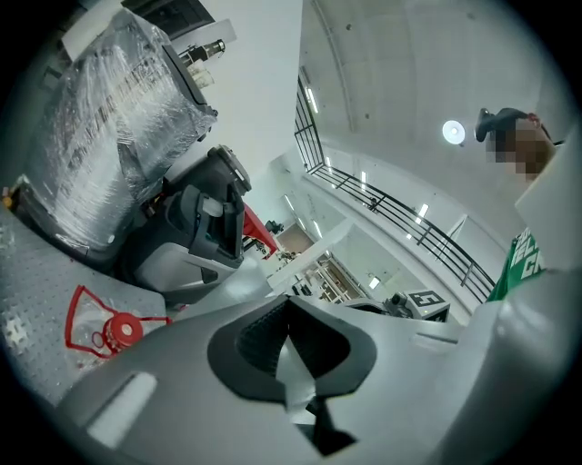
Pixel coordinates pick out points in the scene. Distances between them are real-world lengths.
Prompt: How far is the point at <254, 171> to the point at <403, 228>? Roughly is fine.
Response: 3.3 m

Prompt: Guess how far the point at <254, 171> is from the lens. Roughly is fine.
Response: 2.1 m

Prompt: Compute the depth of the point at <411, 234> in camera coordinates. Roughly is fine.
Response: 2.4 m

